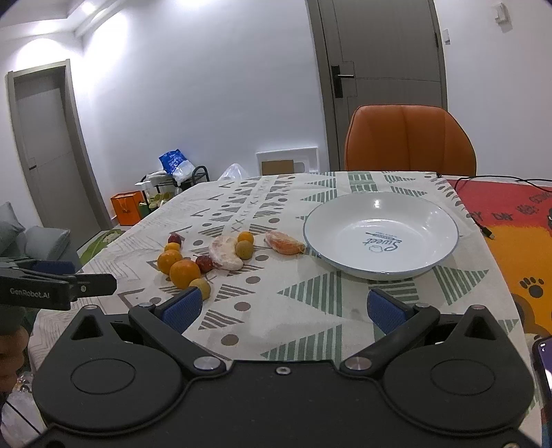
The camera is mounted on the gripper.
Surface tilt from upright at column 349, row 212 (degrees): 47
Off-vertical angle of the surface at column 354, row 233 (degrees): 87
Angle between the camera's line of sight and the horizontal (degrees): 28
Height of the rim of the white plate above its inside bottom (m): 0.03
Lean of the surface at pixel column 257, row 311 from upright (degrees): 90
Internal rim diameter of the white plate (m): 0.19
